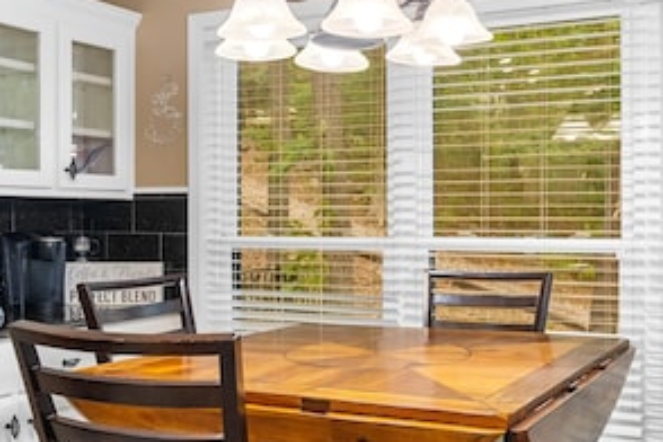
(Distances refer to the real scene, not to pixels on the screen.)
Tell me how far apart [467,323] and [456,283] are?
1.01ft

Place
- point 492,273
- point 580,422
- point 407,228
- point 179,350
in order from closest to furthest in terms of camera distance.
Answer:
point 179,350 → point 580,422 → point 492,273 → point 407,228

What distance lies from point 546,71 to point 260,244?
51.7 inches

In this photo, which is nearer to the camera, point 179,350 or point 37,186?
point 179,350

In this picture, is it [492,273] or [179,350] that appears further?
[492,273]

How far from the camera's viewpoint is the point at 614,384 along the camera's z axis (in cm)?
235

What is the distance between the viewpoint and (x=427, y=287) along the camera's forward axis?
11.1 feet

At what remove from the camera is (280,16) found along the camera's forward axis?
2.07 m

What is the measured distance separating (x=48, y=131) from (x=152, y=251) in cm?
68

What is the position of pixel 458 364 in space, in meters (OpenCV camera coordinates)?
(0.29, 0.33, 2.21)

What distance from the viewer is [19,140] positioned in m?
3.49

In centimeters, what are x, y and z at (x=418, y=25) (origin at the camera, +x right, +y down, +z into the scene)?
(19, -43, 210)

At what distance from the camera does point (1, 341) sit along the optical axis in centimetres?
313

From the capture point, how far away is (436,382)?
77.8 inches

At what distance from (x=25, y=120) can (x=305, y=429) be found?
82.7 inches

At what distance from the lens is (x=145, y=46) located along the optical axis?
401 cm

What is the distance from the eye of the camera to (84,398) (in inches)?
67.8

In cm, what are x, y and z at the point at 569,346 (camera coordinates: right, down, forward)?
(62, 33, 247)

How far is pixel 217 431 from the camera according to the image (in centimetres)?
188

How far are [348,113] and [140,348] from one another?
2.10 metres

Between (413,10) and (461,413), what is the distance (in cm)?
108

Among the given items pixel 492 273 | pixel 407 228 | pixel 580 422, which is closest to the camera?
pixel 580 422

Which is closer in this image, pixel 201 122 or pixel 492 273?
pixel 492 273
